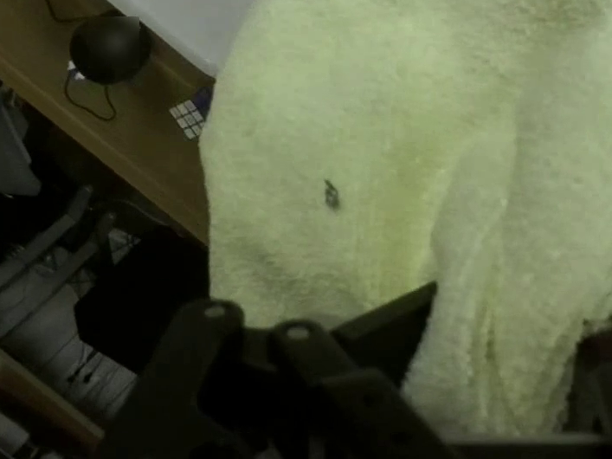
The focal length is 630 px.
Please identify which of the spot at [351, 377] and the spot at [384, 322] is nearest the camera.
The spot at [351, 377]
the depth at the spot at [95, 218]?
2.916 m
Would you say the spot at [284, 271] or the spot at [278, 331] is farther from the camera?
The spot at [284, 271]
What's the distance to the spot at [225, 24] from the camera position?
0.417 m
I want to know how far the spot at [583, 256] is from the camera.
0.128 m
